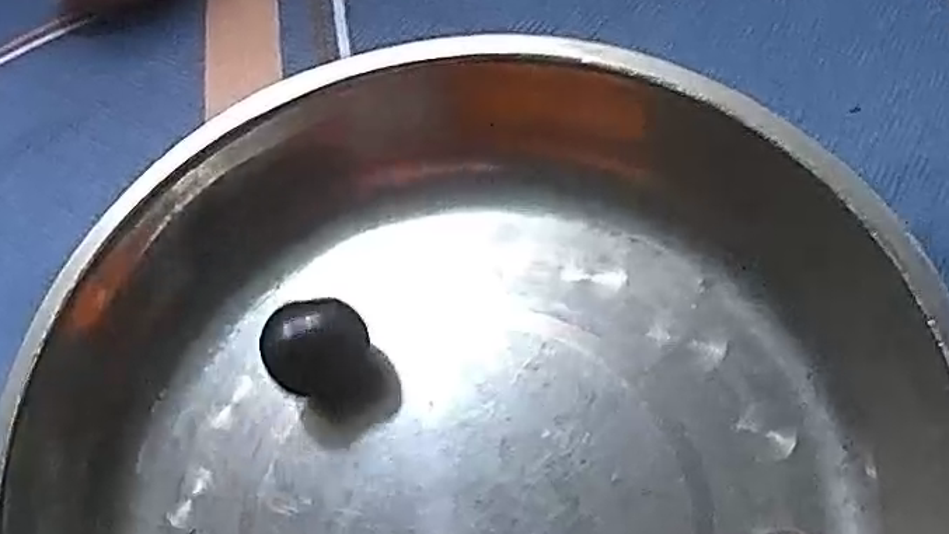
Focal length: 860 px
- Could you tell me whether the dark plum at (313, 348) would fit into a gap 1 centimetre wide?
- no
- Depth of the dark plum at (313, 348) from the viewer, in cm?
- 19.1 centimetres
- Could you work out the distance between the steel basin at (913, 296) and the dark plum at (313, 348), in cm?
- 13.3 centimetres
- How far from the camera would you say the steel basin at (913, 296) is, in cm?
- 17.0 centimetres
